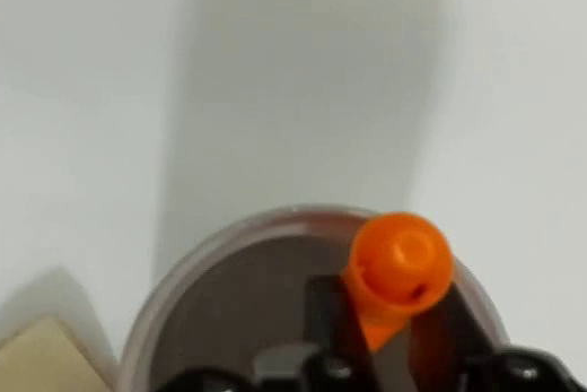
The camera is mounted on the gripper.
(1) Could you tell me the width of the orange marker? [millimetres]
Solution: 21mm
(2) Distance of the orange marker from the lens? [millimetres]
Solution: 152mm
